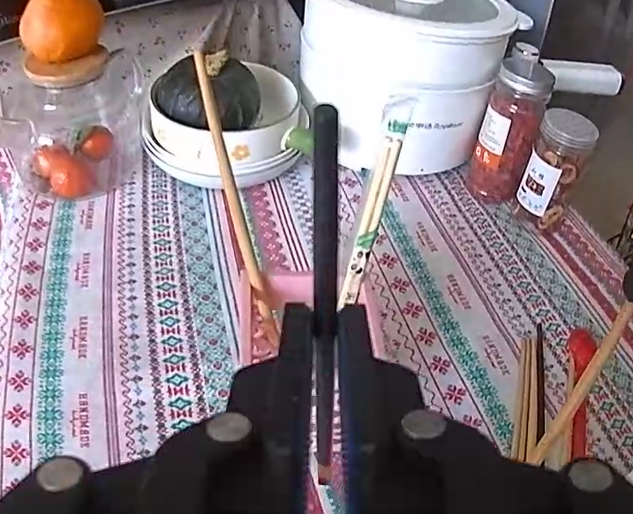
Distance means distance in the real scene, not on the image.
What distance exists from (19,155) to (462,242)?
1.437ft

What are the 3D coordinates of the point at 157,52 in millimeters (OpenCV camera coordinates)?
(-213, -266, 661)

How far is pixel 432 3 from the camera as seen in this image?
1.639 ft

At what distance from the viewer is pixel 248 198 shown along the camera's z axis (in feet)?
1.716

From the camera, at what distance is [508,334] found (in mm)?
433

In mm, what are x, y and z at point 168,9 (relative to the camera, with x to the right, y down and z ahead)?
(-195, -317, 634)

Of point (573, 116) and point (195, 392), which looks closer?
point (195, 392)

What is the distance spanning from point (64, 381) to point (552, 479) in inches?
13.98

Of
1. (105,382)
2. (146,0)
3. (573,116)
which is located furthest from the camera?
(146,0)

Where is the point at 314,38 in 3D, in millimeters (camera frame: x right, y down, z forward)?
(-2, -217, 510)

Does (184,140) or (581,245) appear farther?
(581,245)

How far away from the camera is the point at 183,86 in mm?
475

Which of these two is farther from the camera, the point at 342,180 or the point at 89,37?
the point at 342,180

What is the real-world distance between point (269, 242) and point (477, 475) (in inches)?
16.51

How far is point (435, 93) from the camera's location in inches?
19.24

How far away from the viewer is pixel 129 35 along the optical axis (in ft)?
2.025

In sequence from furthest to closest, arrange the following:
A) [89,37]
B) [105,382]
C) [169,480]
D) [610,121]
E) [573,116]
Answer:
[610,121] → [573,116] → [89,37] → [105,382] → [169,480]

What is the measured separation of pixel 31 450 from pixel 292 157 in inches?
14.21

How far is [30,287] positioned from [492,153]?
0.451 m

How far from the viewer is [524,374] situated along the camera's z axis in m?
0.396

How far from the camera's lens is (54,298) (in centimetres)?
40.4

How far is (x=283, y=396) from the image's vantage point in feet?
0.305

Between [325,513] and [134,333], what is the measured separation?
19.1 centimetres
